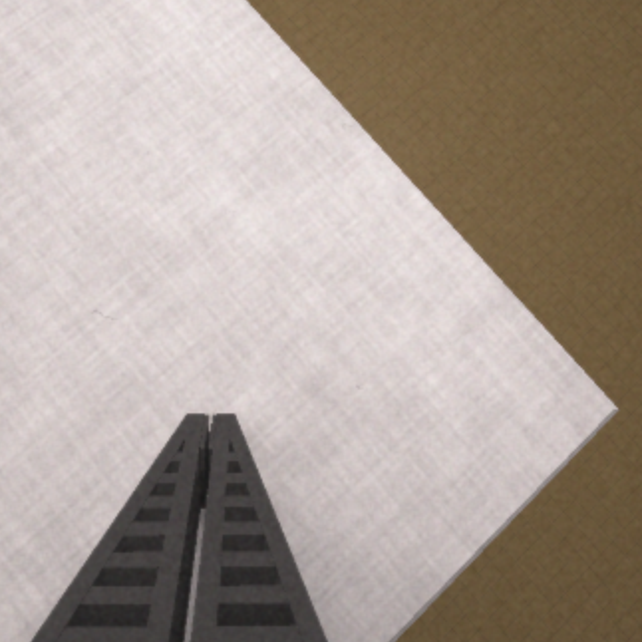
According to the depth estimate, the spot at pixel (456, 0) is 109.0 centimeters from the camera.
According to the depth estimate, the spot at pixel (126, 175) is 16.7 centimeters from the camera.
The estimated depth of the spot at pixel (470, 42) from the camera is 108.5 centimeters.
